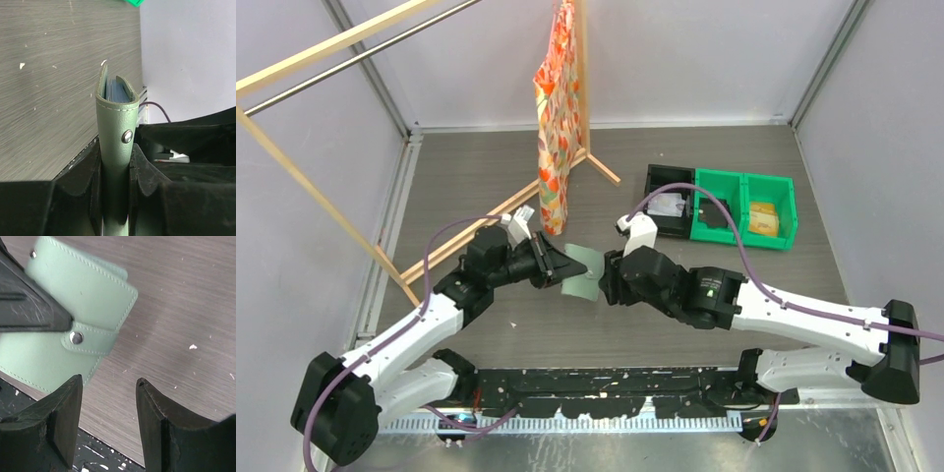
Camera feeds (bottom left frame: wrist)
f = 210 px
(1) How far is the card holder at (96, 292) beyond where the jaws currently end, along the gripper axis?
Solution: 4.9 cm along the approach axis.
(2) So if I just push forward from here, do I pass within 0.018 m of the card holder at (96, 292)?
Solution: Nope
